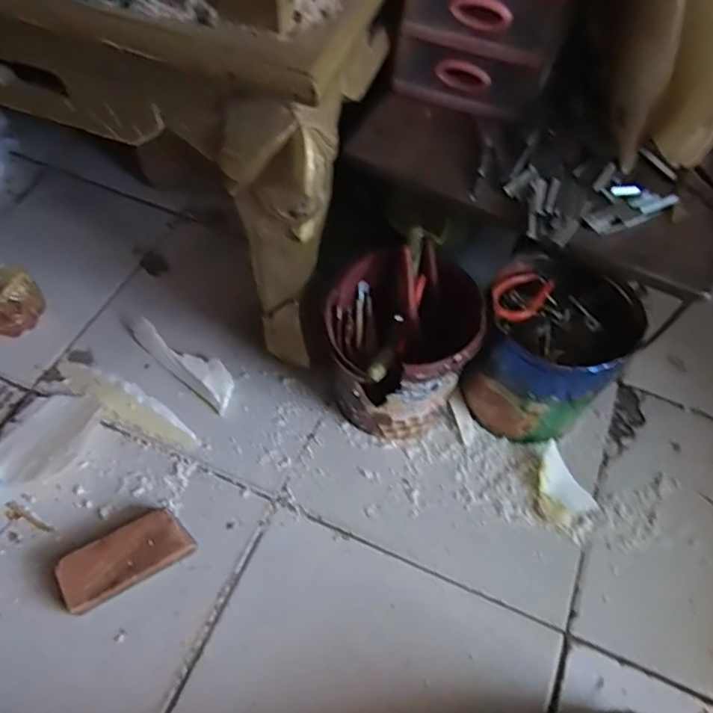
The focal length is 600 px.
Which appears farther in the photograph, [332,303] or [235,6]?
[332,303]

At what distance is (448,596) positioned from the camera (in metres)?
0.560

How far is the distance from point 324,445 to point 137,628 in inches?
9.48

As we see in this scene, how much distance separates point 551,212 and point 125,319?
1.630 feet

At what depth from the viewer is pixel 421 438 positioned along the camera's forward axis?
0.644 meters

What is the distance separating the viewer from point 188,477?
0.604m

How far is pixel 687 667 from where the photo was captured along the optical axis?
54.1cm

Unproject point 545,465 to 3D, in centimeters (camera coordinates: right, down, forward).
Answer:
(19.7, 11.4, 62.5)

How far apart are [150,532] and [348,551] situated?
186 mm

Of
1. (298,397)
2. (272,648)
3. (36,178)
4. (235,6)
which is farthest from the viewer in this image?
(36,178)

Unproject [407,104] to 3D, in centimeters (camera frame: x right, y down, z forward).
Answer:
(4.8, -23.8, 56.4)

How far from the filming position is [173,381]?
2.173 ft

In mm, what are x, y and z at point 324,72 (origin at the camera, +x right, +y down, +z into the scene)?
(-20, -175, 369)

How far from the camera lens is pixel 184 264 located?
0.740 m

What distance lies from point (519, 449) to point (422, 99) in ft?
1.215

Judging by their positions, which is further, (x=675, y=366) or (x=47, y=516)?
(x=675, y=366)

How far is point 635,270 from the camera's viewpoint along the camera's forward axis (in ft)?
1.608

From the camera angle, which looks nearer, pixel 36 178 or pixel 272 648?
pixel 272 648

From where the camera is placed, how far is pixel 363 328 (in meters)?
0.617

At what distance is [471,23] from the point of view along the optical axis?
0.501 meters

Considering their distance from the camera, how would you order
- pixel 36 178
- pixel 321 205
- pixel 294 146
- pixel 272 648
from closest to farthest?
pixel 294 146 < pixel 321 205 < pixel 272 648 < pixel 36 178

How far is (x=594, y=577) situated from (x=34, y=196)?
0.814 meters

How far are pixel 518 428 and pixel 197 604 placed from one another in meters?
0.353
